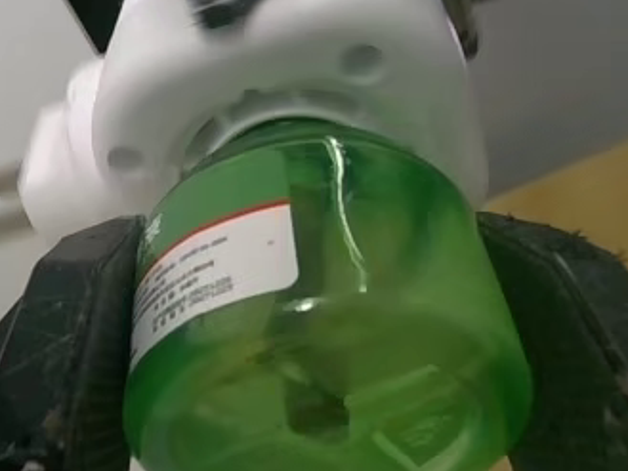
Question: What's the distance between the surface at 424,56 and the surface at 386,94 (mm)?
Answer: It's about 7mm.

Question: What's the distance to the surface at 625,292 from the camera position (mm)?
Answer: Its depth is about 76mm.

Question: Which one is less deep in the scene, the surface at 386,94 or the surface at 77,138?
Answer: Closer: the surface at 386,94

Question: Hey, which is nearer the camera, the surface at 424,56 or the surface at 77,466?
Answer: The surface at 77,466 is closest.

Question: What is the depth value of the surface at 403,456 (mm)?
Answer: Its depth is about 82mm.

